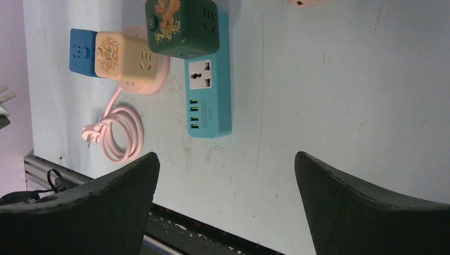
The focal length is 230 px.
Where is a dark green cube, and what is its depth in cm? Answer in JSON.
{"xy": [183, 26], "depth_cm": 21.1}
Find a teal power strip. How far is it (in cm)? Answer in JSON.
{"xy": [208, 95], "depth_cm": 27.6}
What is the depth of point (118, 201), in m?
0.095
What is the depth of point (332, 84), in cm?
23.2
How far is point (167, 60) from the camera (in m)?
0.334
